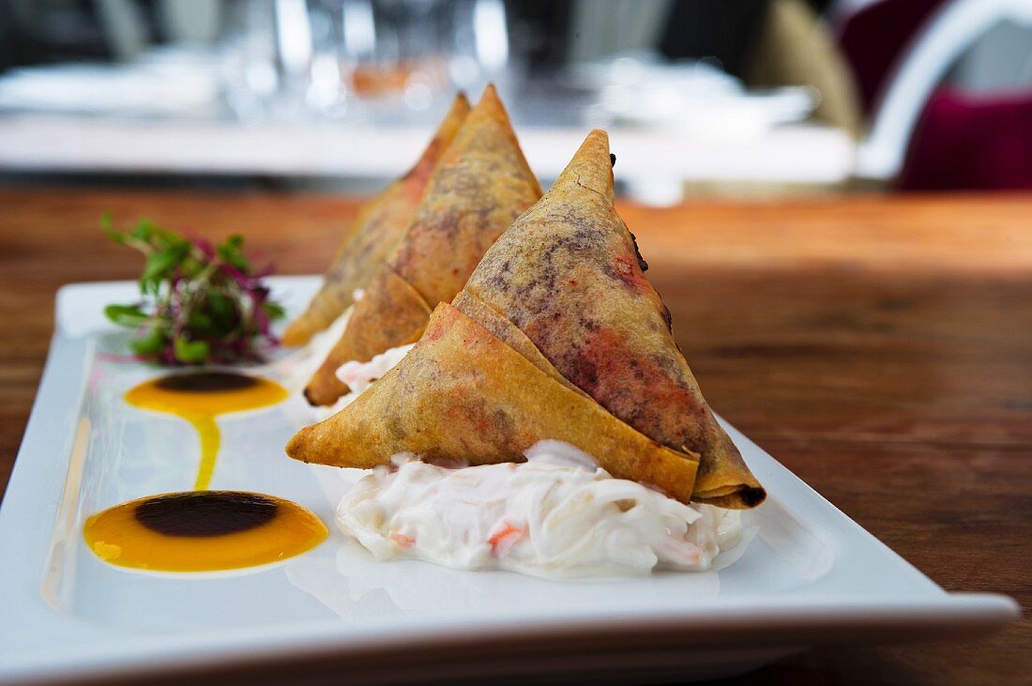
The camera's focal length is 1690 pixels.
Looking through the camera, the microgreen garnish is about 44.2 centimeters away.
The z-distance from the camera to the white creamy dressing seen at x=532, y=518 is 27.2 centimeters.
The dark balsamic sauce drop seen at x=204, y=512 appears at a camera distance of 29.6 centimeters.
